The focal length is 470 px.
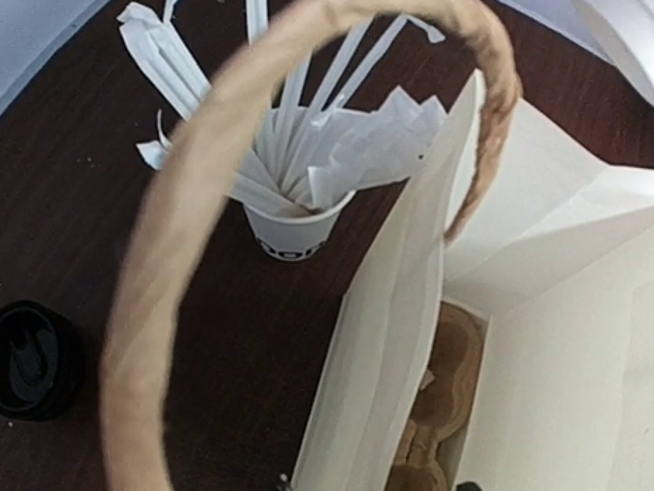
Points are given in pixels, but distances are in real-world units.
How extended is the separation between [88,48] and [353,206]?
35.4 cm

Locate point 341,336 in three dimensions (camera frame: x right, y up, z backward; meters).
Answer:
(0.010, -0.064, -0.328)

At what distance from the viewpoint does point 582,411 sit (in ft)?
0.584

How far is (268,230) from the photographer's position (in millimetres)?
329

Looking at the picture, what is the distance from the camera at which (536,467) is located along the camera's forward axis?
0.649ft

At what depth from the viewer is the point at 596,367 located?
18.0 centimetres

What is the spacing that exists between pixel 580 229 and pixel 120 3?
0.558 m

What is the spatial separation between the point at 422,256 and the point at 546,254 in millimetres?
119

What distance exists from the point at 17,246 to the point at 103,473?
21.4cm

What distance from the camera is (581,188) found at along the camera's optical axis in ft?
0.498

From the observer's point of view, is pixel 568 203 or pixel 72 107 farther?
pixel 72 107

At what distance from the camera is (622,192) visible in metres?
0.150

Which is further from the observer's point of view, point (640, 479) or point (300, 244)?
point (300, 244)

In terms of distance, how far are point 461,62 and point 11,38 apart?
1.681ft

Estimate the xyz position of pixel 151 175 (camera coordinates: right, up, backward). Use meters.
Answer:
(-0.161, 0.064, -0.411)

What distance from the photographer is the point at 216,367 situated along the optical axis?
0.358 meters

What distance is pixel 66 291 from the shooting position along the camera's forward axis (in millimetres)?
367

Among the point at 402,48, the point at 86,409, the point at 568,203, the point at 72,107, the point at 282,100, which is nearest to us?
the point at 568,203

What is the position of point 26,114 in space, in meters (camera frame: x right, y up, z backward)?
(-0.322, 0.139, -0.426)

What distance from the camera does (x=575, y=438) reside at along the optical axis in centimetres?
17.5

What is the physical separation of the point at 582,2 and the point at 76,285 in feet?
1.321

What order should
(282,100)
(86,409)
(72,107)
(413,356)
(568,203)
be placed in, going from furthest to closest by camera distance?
(72,107) → (86,409) → (282,100) → (568,203) → (413,356)

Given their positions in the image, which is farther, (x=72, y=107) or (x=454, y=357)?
(x=72, y=107)
